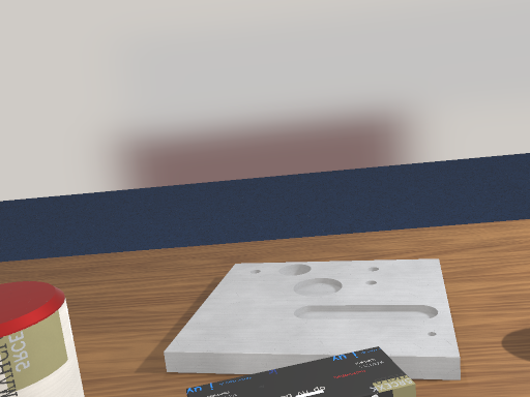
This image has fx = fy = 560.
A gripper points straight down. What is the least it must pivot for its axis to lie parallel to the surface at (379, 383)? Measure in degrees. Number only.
90
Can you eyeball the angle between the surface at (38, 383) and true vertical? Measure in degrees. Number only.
0
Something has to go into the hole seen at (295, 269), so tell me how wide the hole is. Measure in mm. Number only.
33
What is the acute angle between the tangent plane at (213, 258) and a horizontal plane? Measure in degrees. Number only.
0
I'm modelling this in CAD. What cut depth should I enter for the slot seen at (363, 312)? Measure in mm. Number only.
6
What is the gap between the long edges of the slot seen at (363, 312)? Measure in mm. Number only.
27
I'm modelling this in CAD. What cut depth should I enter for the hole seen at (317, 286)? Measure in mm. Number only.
6
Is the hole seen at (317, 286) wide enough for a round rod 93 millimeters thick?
no
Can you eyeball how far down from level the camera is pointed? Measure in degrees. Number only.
12
